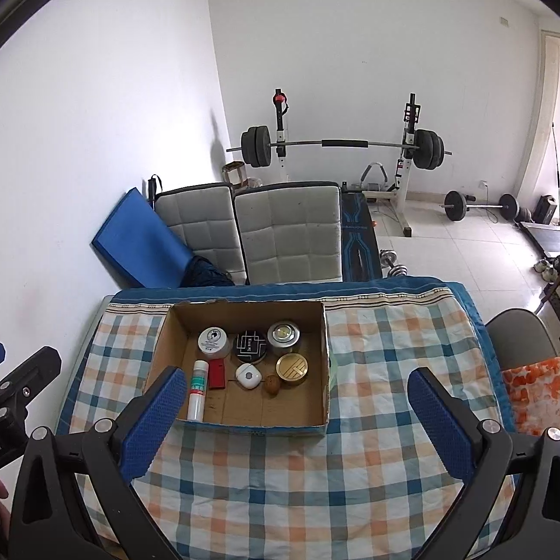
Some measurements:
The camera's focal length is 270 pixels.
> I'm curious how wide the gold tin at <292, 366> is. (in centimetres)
roughly 6 centimetres
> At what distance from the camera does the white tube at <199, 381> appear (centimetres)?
roughly 50 centimetres
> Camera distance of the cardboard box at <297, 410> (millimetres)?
roughly 485 millimetres
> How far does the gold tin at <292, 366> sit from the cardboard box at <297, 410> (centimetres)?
roughly 9 centimetres
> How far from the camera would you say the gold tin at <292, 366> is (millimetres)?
roughly 519 millimetres
